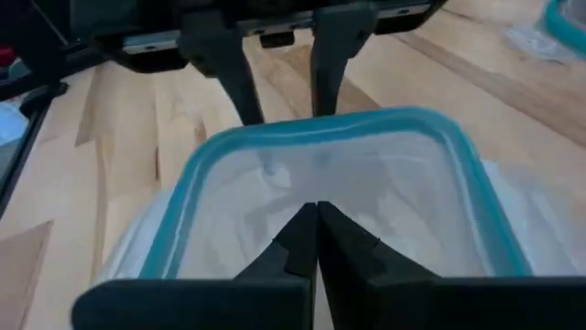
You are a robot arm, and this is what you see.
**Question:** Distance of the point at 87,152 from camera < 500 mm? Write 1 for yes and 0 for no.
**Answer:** 1

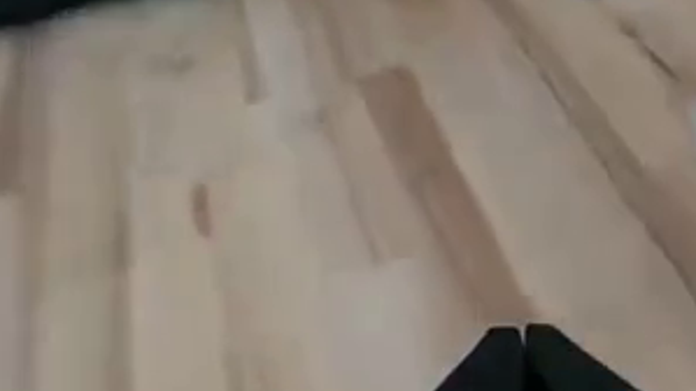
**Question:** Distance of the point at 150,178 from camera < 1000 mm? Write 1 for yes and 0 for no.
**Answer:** 1

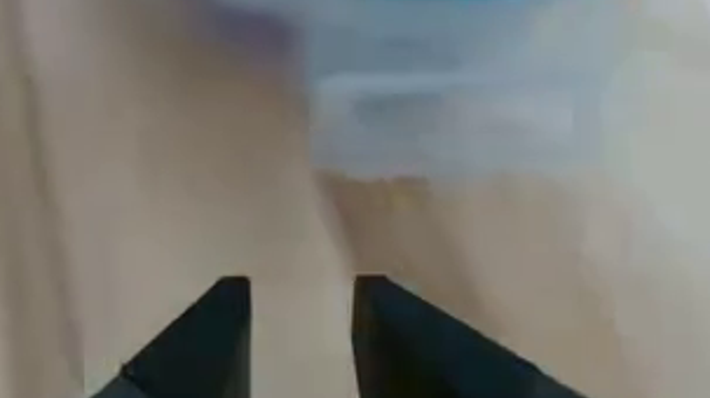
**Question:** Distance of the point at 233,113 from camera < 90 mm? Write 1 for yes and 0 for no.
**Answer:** 0

